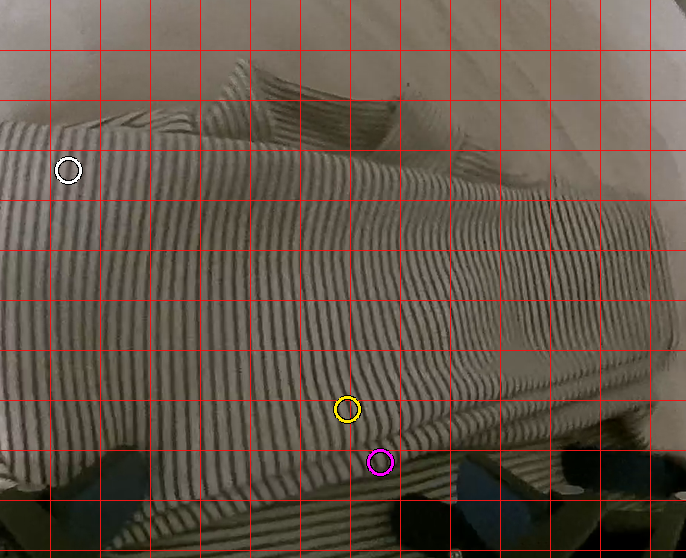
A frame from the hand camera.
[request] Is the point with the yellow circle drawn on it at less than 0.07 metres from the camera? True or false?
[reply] false
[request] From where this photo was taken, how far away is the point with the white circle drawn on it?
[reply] approximately 0.144 metres
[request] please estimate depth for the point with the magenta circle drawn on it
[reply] approximately 0.161 metres
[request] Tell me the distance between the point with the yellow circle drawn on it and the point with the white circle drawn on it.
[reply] approximately 0.110 metres
